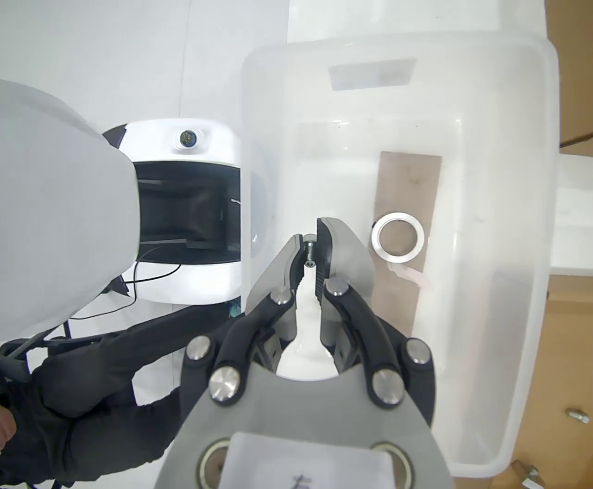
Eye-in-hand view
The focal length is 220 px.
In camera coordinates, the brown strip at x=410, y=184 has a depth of 22.3 cm.
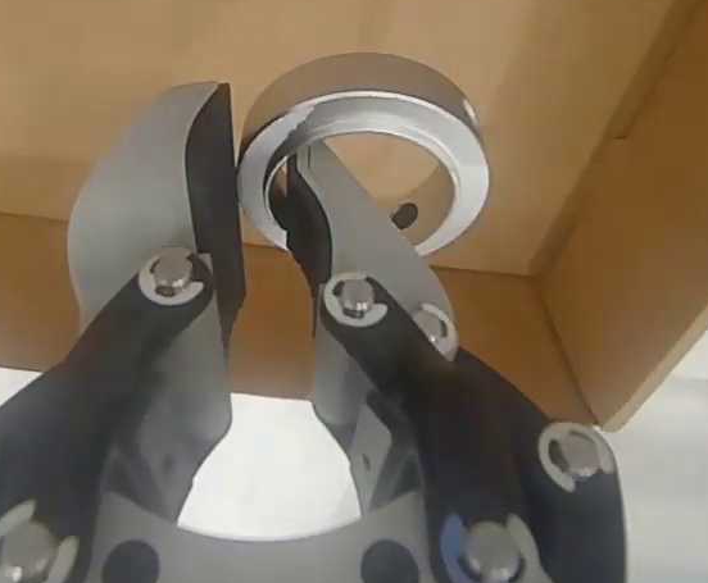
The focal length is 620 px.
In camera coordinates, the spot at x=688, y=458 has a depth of 39.0 cm.
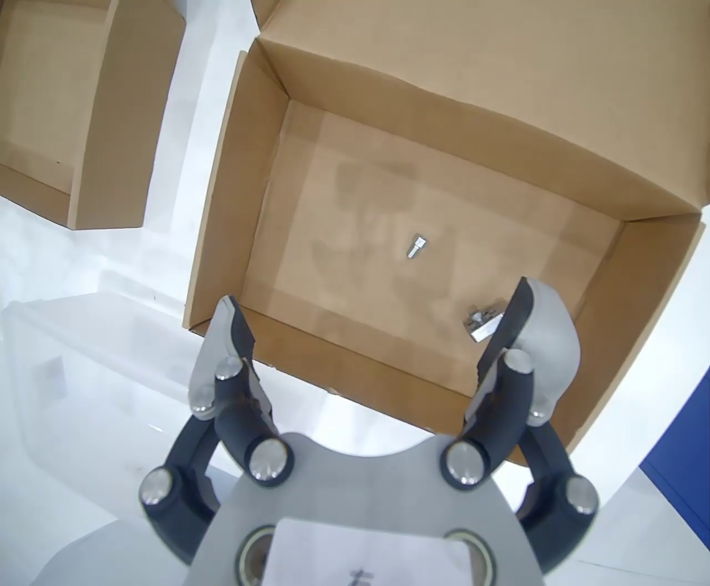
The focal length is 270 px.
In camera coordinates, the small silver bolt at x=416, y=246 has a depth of 23.0 cm.
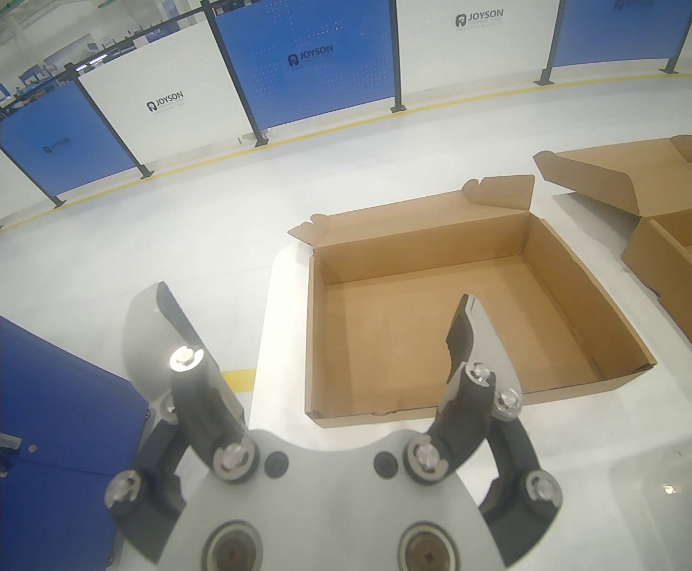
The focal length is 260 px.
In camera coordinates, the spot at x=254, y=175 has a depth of 240.8 cm.
